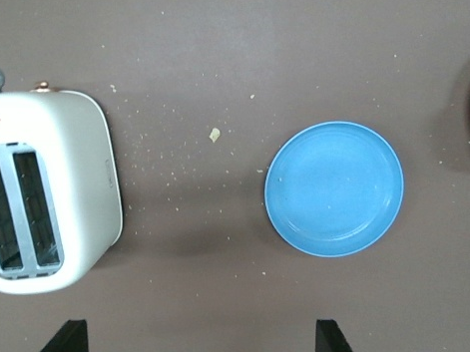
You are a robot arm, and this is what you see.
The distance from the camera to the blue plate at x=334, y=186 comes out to 56.6 cm.
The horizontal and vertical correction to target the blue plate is 16.6 cm to the right and 1.9 cm up.
